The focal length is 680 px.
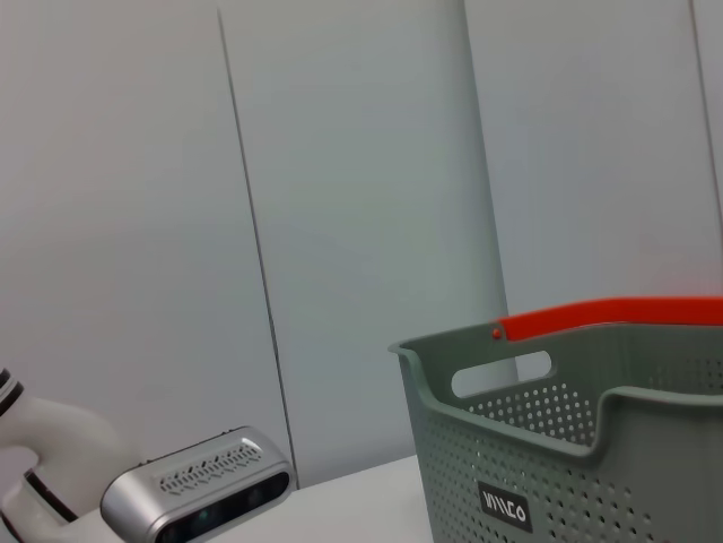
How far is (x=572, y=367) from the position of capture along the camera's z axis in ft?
2.17

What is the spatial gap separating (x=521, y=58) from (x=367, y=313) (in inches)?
14.97

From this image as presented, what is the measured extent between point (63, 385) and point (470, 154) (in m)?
0.60

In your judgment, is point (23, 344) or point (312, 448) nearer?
point (23, 344)

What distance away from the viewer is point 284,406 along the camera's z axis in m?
0.88

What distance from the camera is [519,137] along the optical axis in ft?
2.90

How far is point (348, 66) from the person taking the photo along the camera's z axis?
905 mm

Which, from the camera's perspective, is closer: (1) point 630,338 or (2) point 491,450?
(2) point 491,450

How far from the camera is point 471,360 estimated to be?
62.7 cm

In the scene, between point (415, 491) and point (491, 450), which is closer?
point (491, 450)

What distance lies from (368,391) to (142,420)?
289mm

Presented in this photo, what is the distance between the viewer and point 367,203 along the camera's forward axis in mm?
922

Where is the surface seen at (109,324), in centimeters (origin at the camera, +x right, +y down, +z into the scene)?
(-30.2, 5.7, 80.3)

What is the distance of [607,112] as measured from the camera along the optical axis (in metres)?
0.73

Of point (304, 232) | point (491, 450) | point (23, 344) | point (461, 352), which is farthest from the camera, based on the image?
point (304, 232)

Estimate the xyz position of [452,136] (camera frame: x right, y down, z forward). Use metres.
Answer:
(0.119, -0.195, 0.966)

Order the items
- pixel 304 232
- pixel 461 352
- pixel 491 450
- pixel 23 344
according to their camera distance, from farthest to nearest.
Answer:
pixel 304 232
pixel 23 344
pixel 461 352
pixel 491 450

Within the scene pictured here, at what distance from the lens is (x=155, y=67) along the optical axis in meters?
0.82

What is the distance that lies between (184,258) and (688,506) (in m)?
0.66

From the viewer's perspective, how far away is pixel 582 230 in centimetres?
79.6

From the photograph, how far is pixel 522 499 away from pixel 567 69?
537 millimetres

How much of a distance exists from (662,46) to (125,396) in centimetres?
68.3

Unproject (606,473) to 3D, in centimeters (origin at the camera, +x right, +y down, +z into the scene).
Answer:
(11.9, 9.9, 34.4)
